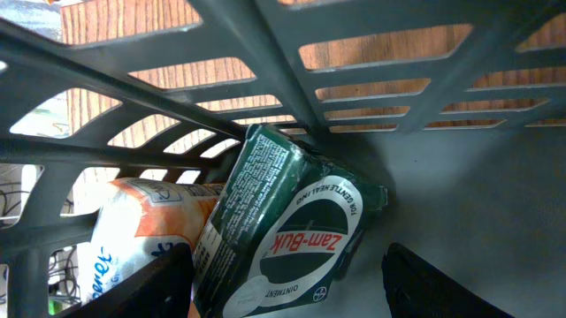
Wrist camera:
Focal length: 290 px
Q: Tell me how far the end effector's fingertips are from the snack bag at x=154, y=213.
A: 4.4 centimeters
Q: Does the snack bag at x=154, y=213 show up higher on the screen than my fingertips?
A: yes
